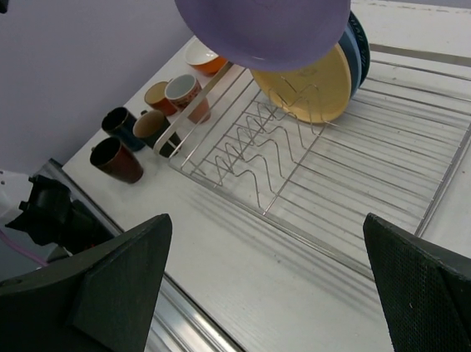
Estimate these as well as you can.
How far is the blue plate at column 349, row 44 from where the picture was taken?
[A] 0.83 m
[B] 0.43 m
[C] 0.23 m
B

Lateral offset, tool tip to the blue plate at column 349, row 44?
[A] 0.11 m to the left
[B] 0.11 m to the right
B

fingertips—the lavender plate at column 275, row 18 distance?
[A] 0.31 m
[B] 0.18 m
[C] 0.88 m
[D] 0.52 m
A

Is the tool tip left of the yellow plate at column 314, row 93?
[A] Yes
[B] No
A

Tell me whether the dish rack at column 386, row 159 is left or right of the end effector.
[A] right
[B] left
A

How far ahead, along the approach direction, is the yellow plate at column 314, row 93 from the gripper fingers?
[A] 0.35 m
[B] 0.65 m
[C] 0.10 m
[D] 0.19 m
A

